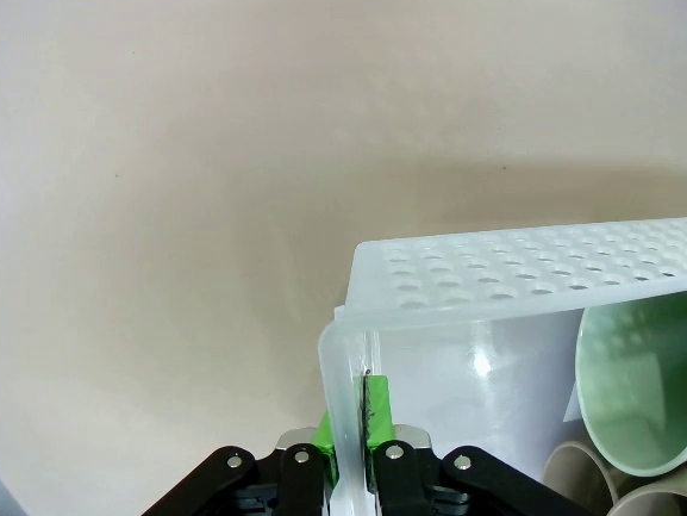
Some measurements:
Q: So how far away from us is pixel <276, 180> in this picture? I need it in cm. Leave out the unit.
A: 18.9
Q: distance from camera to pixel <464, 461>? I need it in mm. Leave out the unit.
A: 95
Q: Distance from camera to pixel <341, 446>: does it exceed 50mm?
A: Yes.
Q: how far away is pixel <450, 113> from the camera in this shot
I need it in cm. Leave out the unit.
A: 17.0
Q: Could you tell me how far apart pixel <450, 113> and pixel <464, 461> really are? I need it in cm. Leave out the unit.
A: 13.4
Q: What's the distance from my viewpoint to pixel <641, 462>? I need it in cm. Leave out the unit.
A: 14.2
